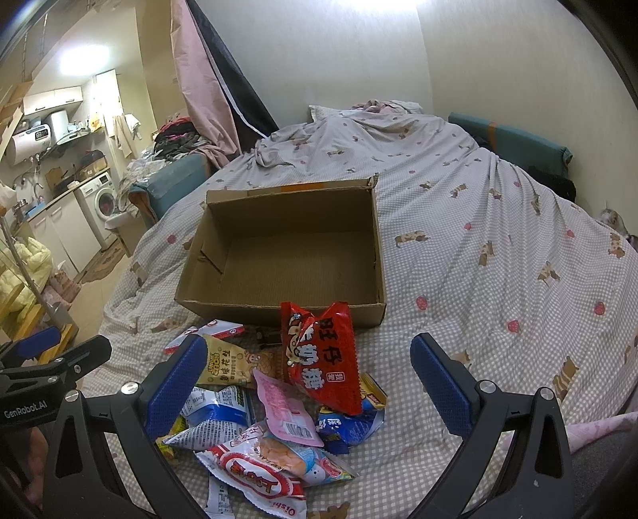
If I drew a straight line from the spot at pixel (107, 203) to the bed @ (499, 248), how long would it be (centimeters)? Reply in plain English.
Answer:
Measured in 3D, the distance from the spot at pixel (107, 203) to the bed @ (499, 248) is 339.1 centimeters.
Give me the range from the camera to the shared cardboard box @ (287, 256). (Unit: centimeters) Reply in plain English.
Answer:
The camera is separated from the shared cardboard box @ (287, 256) by 43.3 centimeters.
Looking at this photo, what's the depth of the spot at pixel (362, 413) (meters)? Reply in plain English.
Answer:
Seen from the camera, the spot at pixel (362, 413) lies at a depth of 0.199 meters.
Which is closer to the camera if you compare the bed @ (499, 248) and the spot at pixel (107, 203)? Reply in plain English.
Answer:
Of the two, the bed @ (499, 248) and the spot at pixel (107, 203), the one nearest the camera is the bed @ (499, 248).
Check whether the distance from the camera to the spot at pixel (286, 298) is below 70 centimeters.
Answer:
Yes
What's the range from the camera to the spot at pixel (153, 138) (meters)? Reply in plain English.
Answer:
From the viewpoint of this photo, the spot at pixel (153, 138) is 2.728 meters away.
